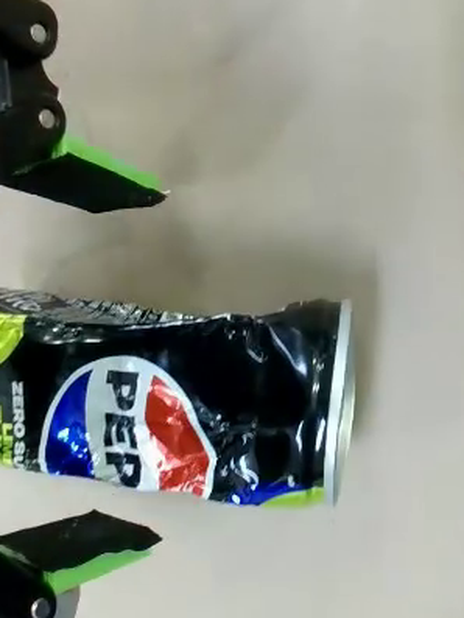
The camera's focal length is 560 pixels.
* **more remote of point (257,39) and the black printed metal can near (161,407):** point (257,39)
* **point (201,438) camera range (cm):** 12.2
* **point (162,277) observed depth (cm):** 16.9
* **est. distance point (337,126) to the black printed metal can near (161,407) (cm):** 8.7
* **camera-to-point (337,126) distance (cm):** 14.7
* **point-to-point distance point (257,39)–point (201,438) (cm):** 10.9
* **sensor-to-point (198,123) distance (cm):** 15.8
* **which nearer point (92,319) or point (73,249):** point (92,319)
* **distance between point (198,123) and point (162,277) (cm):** 4.7
